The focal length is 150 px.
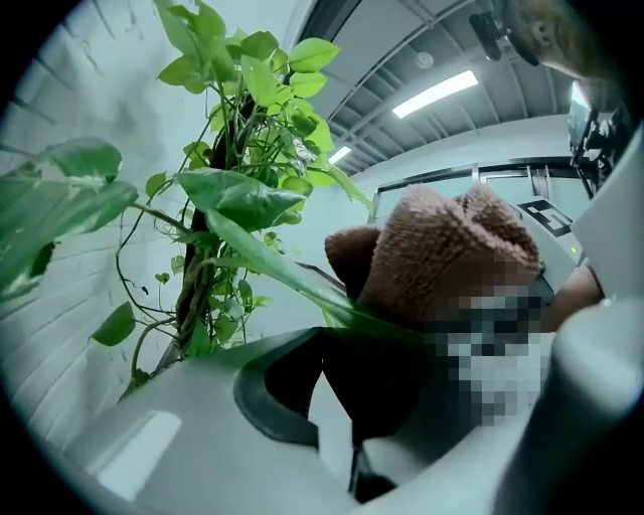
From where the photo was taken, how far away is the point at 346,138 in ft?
8.680

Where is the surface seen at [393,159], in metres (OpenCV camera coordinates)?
(1.548, -2.037, 2.794)

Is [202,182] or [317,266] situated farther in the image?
[317,266]

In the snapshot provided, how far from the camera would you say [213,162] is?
287 millimetres

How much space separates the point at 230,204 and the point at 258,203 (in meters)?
0.025

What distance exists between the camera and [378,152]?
283.6 centimetres

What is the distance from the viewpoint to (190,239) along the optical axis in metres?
0.200

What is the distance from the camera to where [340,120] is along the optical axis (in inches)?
90.92

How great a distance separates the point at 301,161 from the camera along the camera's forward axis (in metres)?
0.259

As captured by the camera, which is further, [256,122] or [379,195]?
[379,195]

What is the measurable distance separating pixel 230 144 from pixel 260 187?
0.278 m

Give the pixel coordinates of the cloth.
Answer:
(454, 251)

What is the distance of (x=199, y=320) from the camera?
22.9 centimetres

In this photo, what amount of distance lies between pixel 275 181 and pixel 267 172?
0.029 meters

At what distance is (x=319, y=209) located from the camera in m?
4.257

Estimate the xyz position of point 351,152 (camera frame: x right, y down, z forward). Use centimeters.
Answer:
(68.8, -236.9, 313.4)

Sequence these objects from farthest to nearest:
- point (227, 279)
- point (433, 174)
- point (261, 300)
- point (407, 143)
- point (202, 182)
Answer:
point (407, 143) > point (433, 174) > point (261, 300) > point (227, 279) > point (202, 182)

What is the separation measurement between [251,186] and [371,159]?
3.951 metres

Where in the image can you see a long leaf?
(293,278)
